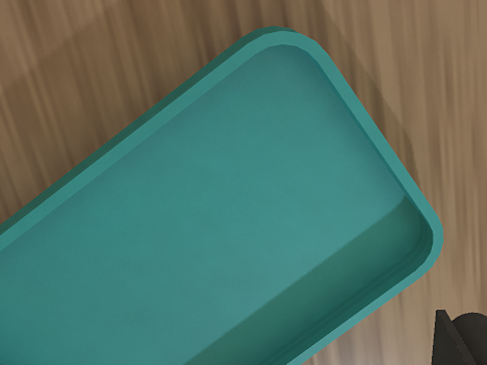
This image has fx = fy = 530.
Question: Left or right of the gripper: point (114, 18)?
Answer: Left.

Question: How much do the fingers need to go left or right to get in line with the tray at (204, 233) (cm)?
Answer: 0.7cm left.

Question: How much more must the gripper move forward for its fingers to be level with the tray at (204, 233) (cm)?
Answer: Around 6.1cm.

